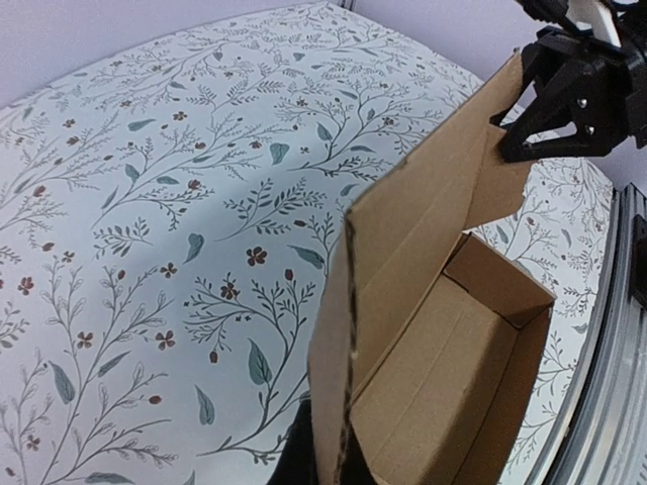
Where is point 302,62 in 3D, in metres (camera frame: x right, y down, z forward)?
(-0.026, -0.254, 0.456)

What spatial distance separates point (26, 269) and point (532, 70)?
16.38 inches

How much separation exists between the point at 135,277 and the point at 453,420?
25.2cm

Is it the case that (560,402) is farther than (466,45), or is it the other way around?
(466,45)

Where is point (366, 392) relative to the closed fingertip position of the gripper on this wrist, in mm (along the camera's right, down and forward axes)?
(30, 49, 117)

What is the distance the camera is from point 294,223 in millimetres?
286

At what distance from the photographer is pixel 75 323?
202 millimetres

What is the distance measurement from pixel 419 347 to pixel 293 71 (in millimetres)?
383

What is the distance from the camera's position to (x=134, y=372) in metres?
0.195

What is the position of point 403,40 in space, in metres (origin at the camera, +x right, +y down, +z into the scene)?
(0.161, -0.380, 0.581)

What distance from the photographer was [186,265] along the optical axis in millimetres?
248

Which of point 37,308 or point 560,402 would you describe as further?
point 560,402

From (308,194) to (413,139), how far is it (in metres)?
0.163

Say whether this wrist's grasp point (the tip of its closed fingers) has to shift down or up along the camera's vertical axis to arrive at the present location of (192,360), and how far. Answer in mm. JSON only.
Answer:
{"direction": "down", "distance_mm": 29}

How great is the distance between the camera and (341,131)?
369 millimetres

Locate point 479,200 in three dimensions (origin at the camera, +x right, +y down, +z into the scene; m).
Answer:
(0.111, -0.026, 0.222)

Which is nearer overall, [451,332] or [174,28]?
[451,332]

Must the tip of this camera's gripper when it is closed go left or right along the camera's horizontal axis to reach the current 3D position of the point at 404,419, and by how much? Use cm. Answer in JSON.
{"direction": "right", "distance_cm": 5.5}

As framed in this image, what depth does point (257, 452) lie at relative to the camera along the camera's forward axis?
2.56 inches

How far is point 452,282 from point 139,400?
0.252m

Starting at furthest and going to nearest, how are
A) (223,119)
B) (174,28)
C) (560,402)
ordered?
1. (174,28)
2. (223,119)
3. (560,402)

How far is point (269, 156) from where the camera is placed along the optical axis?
32.8 cm

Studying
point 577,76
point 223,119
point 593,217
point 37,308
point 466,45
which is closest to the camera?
point 577,76

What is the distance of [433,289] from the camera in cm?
26.6

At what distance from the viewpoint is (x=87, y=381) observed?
0.599 feet

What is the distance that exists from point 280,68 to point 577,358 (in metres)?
0.495

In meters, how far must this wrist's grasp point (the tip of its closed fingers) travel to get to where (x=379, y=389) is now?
0.134
